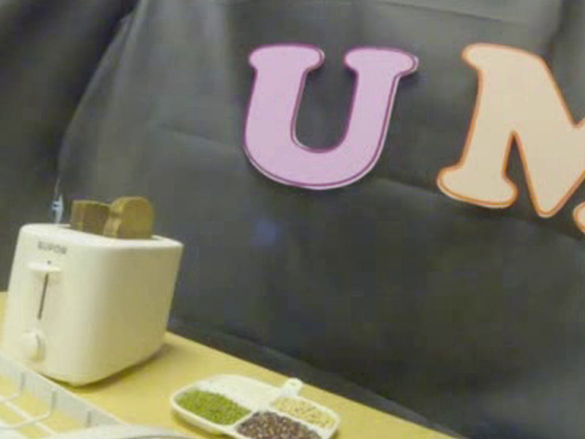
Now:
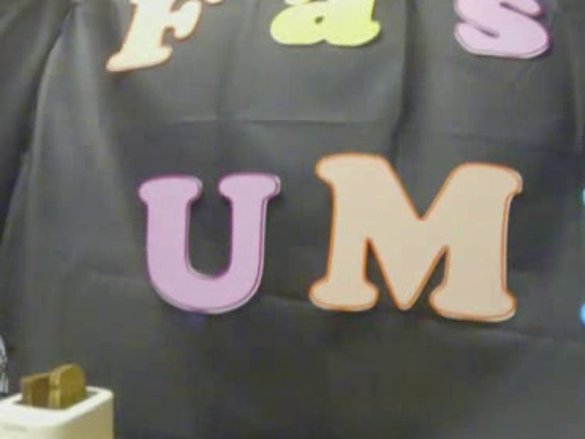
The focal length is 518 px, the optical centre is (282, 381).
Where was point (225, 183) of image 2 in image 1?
[352, 56]
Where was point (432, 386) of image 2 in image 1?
[560, 313]
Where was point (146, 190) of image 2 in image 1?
[258, 56]
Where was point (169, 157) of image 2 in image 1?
[290, 28]
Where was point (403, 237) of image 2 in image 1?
[554, 140]
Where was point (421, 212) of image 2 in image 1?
[576, 119]
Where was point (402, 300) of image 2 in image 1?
[543, 207]
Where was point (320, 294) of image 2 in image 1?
[449, 181]
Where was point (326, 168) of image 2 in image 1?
[475, 53]
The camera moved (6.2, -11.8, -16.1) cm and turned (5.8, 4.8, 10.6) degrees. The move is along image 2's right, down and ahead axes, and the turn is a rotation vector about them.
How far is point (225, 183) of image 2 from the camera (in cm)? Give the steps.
In image 1: (352, 56)
Lens distortion: too large to triangulate
Depth by eye: about 91.0 cm
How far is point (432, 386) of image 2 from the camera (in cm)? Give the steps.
In image 1: (560, 313)
Lens distortion: too large to triangulate
Depth by eye: about 85.8 cm
